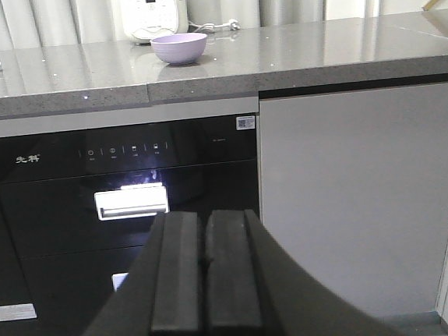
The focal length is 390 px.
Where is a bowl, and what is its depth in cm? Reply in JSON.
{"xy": [181, 47], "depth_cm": 85.9}
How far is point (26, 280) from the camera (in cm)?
97.9
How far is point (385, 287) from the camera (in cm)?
103.0
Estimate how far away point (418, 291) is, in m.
1.04
